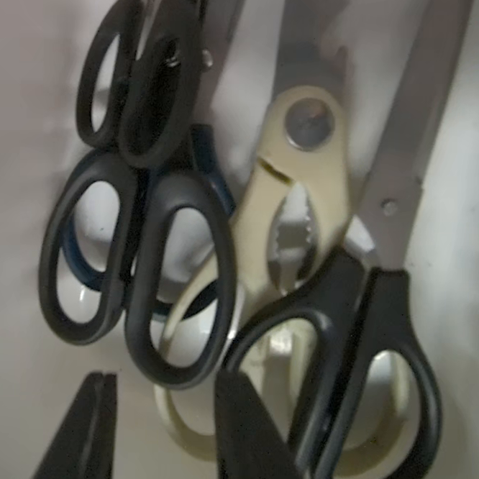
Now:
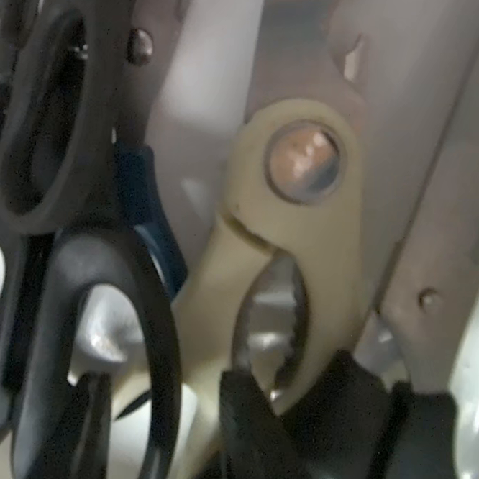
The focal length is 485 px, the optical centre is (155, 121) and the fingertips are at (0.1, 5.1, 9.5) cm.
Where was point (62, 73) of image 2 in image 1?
[158, 77]
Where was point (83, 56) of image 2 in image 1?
[172, 64]
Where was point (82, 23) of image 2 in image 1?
[173, 44]
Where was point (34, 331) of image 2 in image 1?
[141, 239]
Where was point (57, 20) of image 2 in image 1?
[159, 42]
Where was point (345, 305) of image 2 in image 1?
[338, 219]
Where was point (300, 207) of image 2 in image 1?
[307, 153]
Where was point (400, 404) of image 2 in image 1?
[372, 276]
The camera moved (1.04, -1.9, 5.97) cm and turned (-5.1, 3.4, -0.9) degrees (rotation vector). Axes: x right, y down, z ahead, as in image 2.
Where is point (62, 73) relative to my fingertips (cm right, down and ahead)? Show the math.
Match in image 1: (158, 77)
Lens distortion: small
Corrected for the turn = (158, 77) rotated by (5.1, -3.4, 0.9) degrees = (130, 33)
Shift in x = 130 - 62 = 68 px
Pixels from centre = 130 - 155 = -25 px
Depth = (focal length × move right - pixels from centre × move ahead) / shift = (485 × 1.04 - (-25) × 5.97) / 68 = (504.4 - (-149.25)) / 68 = 653.65 / 68 = 9.6 cm
Right of the camera = (x - centre x) × depth / focal length = (62 - 155) × 9.6 / 485 = -1.8 cm
Down from the camera = (y - centre y) × depth / focal length = (73 - 121) × 9.6 / 485 = -1.0 cm
From the fingertips = (right, down, depth) - fingertips = (-1.8, -1.0, 9.6) - (0.1, 5.1, 9.5) = (-1.9, -6.1, 0.1) cm
Between the fingers? no
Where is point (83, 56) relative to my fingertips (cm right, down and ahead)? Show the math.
Match in image 1: (172, 64)
Lens distortion: small
Corrected for the turn = (172, 64) rotated by (5.1, -3.4, 0.9) degrees = (144, 20)
Shift in x = 144 - 83 = 61 px
Pixels from centre = 144 - 155 = -11 px
Depth = (focal length × move right - pixels from centre × move ahead) / shift = (485 × 1.04 - (-11) × 5.97) / 61 = (504.4 - (-65.67)) / 61 = 570.07 / 61 = 9.3 cm
Right of the camera = (x - centre x) × depth / focal length = (83 - 155) × 9.3 / 485 = -1.4 cm
Down from the camera = (y - centre y) × depth / focal length = (56 - 121) × 9.3 / 485 = -1.2 cm
From the fingertips = (right, down, depth) - fingertips = (-1.4, -1.2, 9.3) - (0.1, 5.1, 9.5) = (-1.5, -6.3, -0.2) cm
Between the fingers? no
